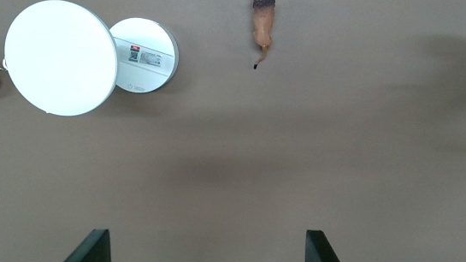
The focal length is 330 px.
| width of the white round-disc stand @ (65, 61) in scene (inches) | 4.0 |
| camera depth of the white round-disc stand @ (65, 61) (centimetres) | 33.6 |
